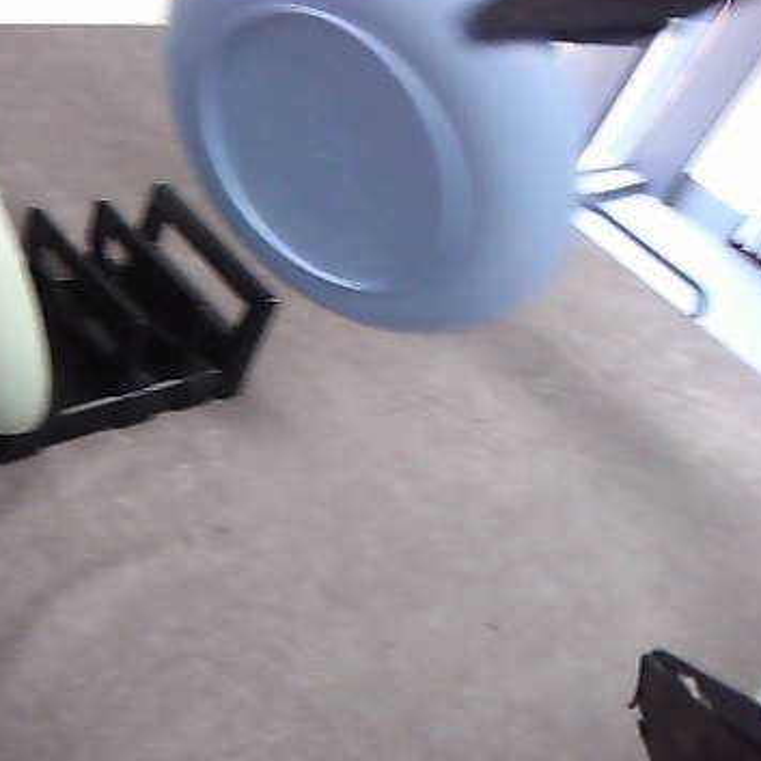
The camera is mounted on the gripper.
[request] Compute the lateral displacement of the blue plate at pixel x=389, y=154 from the center of the fingertips.
[reply] 44 mm right
[request] How much more forward travel do the fingers need to be level with the blue plate at pixel x=389, y=154?
[reply] 295 mm
[request] In the robot's wrist image, does the tool tip move up or down to aim at the blue plate at pixel x=389, y=154?
[reply] up
